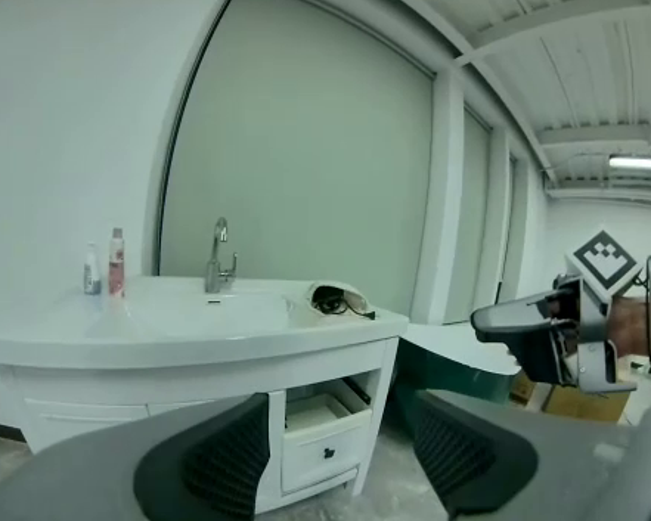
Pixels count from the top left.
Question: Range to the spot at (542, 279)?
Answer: 278.4 centimetres

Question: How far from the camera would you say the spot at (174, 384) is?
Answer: 33.4 centimetres

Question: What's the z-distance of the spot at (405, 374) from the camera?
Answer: 84.4 centimetres

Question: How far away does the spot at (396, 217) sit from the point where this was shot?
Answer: 138.4 centimetres

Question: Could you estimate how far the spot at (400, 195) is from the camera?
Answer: 138.7 centimetres

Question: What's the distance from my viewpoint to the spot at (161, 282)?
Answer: 68.3 centimetres

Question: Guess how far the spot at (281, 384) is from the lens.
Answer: 43.5 centimetres

